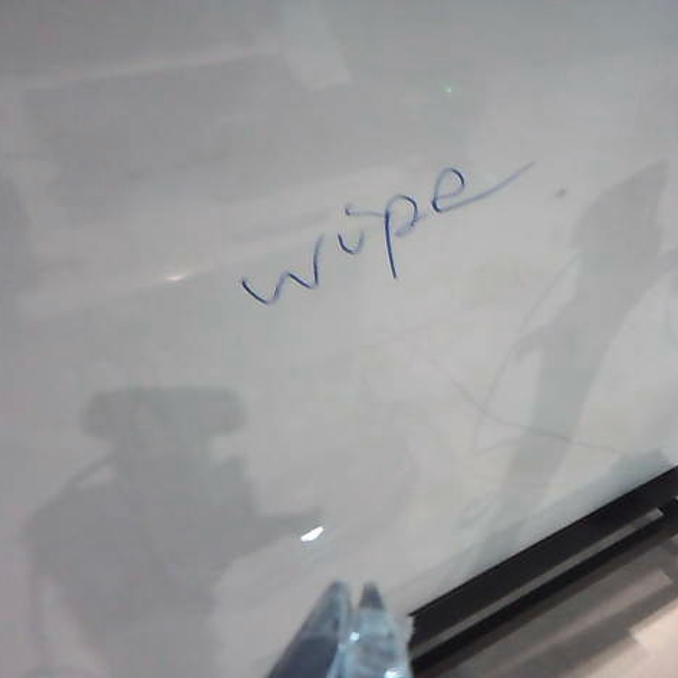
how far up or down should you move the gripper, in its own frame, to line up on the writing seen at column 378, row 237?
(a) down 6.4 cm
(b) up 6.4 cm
(a)
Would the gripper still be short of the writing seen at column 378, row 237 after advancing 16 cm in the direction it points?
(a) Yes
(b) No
(a)
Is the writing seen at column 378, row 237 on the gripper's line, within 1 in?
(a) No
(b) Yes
(a)
